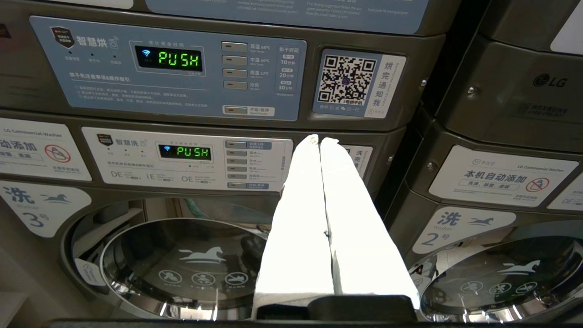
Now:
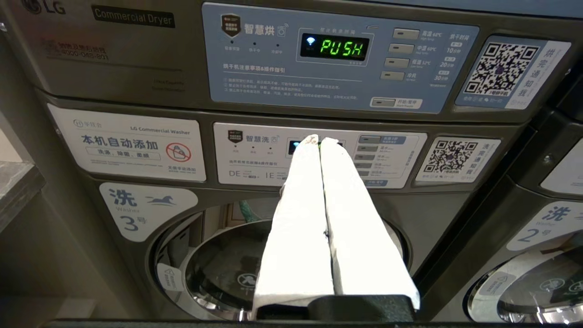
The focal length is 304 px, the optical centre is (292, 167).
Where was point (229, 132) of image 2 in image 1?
[98, 135]
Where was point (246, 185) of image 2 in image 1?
[130, 186]
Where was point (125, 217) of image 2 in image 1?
[27, 214]
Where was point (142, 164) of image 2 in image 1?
[27, 164]
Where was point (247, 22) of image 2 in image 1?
[77, 34]
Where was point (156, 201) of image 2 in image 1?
[51, 199]
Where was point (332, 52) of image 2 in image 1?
[171, 63]
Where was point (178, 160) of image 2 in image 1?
[60, 161]
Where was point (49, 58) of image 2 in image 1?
out of view
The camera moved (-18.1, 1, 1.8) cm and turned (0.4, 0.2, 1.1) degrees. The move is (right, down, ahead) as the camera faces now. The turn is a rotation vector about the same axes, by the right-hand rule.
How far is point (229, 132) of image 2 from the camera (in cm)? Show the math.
Match in image 1: (98, 135)
Lens distortion: small
Without the rotation = (98, 135) rotated by (-0.4, -0.2, -1.1) degrees = (96, 141)
Disparity in x = 96 - 229 = -133 px
Pixels from centre = 96 - 292 = -196 px
Depth = (focal length × move right - pixels from centre × move ahead) / disparity = (304 × (-18.1) - (-196) × 1.8) / (-133) = (-5502.4 - (-352.8)) / (-133) = -5149.6 / (-133) = 38.7 cm
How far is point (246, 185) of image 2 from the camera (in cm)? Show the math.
Match in image 1: (130, 186)
Lens distortion: small
Without the rotation = (130, 186) rotated by (-0.4, -0.2, -1.1) degrees = (129, 191)
Disparity in x = 129 - 246 = -117 px
Pixels from centre = 129 - 292 = -163 px
Depth = (focal length × move right - pixels from centre × move ahead) / disparity = (304 × (-18.1) - (-163) × 1.8) / (-117) = (-5502.4 - (-293.4)) / (-117) = -5209 / (-117) = 44.5 cm
